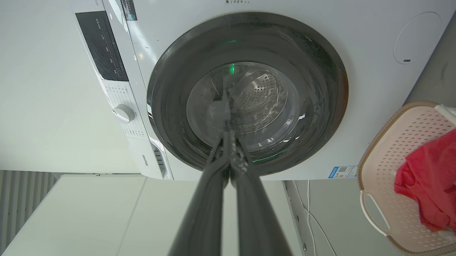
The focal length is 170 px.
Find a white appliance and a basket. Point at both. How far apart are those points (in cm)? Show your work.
White appliance: pixel (328, 57), depth ≈ 35.8 cm
Basket: pixel (380, 164), depth ≈ 49.3 cm
Offset in the image plane ≈ 35.1 cm
Depth offset = 49.3 - 35.8 = 13.5 cm
Total distance = √(offset in the image plane² + depth offset²) = √(35.1² + 13.5²) = 37.6 cm
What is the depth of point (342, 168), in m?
0.648
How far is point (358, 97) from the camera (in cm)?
47.8
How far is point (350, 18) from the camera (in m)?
0.365
